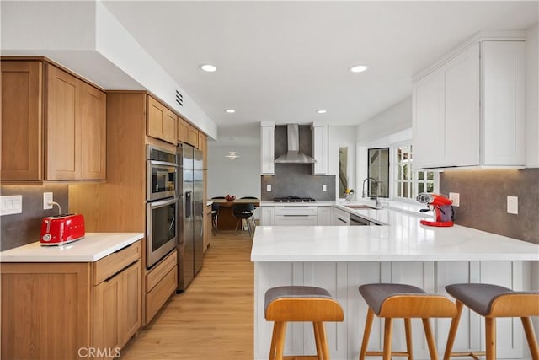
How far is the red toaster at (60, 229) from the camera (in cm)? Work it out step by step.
Edge pixels: (40, 233), (85, 229)
Physical size ≈ 30.1 cm
Size in the image = √((85 − 40)² + (233 − 229)²) = 45 px
Focal length ≈ 280 px
Depth = focal length × physical size ÷ size in the image = 280 × 30.1 ÷ 45 = 187.3 cm
